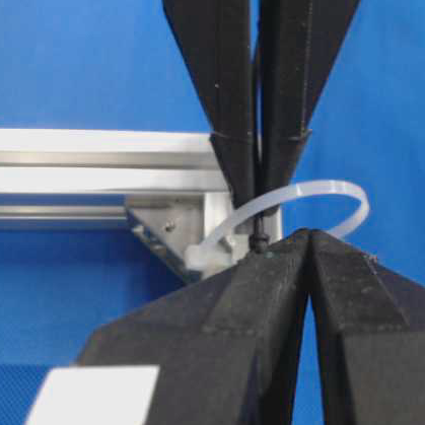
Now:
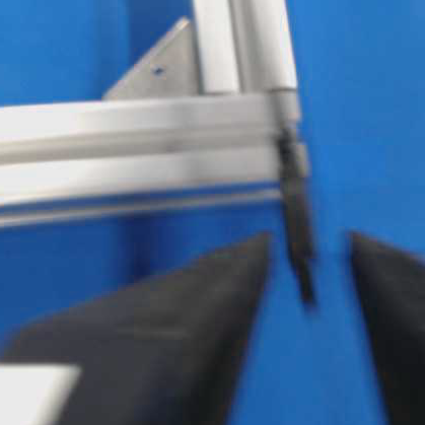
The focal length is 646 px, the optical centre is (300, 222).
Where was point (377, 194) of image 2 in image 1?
out of view
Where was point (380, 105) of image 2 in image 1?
out of view
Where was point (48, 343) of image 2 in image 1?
on the gripper
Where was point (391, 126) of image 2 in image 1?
out of view
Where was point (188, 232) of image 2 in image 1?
out of view
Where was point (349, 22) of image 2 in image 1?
out of view
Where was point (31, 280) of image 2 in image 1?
out of view
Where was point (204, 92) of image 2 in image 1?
out of view
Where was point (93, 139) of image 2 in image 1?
out of view
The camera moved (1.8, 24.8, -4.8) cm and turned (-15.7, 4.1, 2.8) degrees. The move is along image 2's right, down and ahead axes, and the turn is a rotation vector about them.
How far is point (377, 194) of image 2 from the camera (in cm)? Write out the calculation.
In image 1: out of view, so can't triangulate
Depth by eye ≈ 24.0 cm
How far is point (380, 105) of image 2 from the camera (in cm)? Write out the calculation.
In image 1: out of view, so can't triangulate
Depth by eye ≈ 25.0 cm
